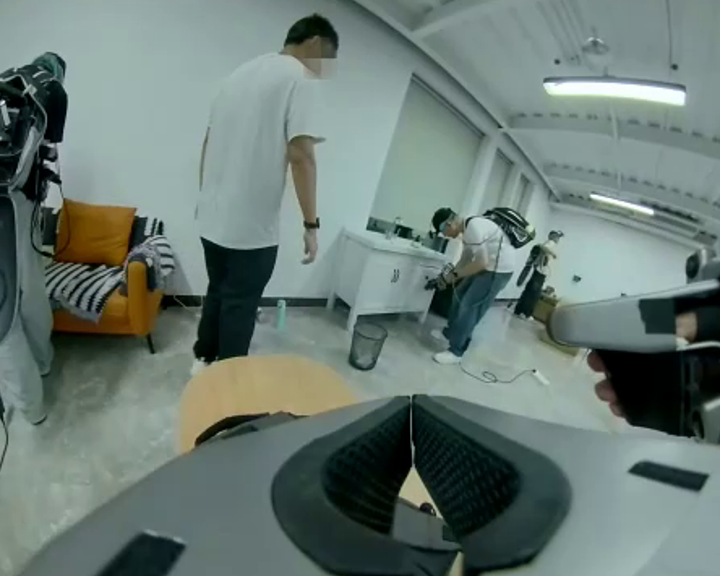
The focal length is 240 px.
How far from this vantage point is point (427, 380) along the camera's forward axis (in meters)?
1.507

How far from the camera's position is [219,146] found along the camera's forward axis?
2.496 feet

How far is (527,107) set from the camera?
1938 mm

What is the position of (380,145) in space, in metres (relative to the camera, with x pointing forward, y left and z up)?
(1.911, -0.137, 1.219)

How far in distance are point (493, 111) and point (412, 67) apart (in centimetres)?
113.0

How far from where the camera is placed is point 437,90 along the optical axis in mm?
1946

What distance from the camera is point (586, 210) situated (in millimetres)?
3216

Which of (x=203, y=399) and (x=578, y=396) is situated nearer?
(x=203, y=399)

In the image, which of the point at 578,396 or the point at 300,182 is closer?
the point at 300,182

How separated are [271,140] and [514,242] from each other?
5.287ft

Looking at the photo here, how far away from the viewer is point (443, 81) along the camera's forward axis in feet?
6.278

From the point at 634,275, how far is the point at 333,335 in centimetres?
506.9

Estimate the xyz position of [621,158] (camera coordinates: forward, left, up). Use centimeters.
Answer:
(171.9, -312.8, 164.6)

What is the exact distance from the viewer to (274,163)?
0.775 m

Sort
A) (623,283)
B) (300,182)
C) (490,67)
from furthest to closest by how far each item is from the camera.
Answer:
(623,283)
(490,67)
(300,182)

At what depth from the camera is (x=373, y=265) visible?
1.810 metres

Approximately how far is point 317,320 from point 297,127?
1484 mm

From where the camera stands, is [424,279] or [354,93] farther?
[424,279]

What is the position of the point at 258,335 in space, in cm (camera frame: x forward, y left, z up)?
(160.1, 67.4, -30.8)

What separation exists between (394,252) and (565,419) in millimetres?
1788

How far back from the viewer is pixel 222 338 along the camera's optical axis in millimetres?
1024

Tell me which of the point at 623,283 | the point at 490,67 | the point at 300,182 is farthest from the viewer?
the point at 623,283

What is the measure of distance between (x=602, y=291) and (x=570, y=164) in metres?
2.436
